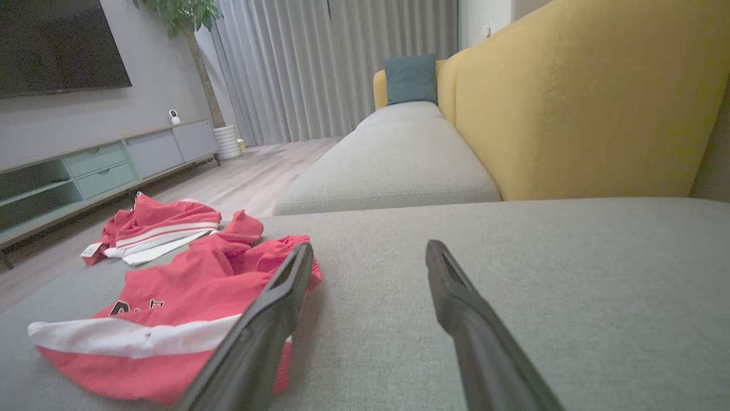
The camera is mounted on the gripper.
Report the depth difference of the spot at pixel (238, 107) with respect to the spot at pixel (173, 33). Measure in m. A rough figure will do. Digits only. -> 1.0
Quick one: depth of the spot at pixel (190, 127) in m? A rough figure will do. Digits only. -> 2.7
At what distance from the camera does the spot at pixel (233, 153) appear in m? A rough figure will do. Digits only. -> 3.3
